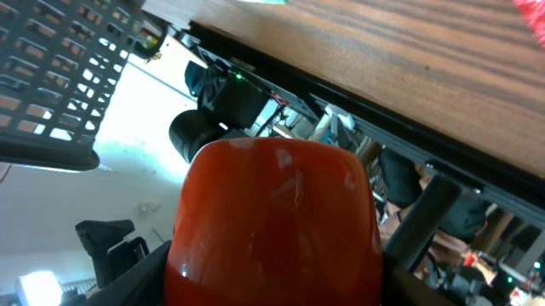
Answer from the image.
the point at (34, 175) distance to camera = 2.097 m
the point at (94, 182) camera range = 2.364 m
estimated depth of the point at (334, 91) = 0.274 m
sensor-to-point at (266, 22) distance = 0.231 m
Distance (the point at (291, 15), the point at (334, 91)) = 0.104 m
which nearer the point at (25, 102) or the point at (501, 129) = the point at (501, 129)
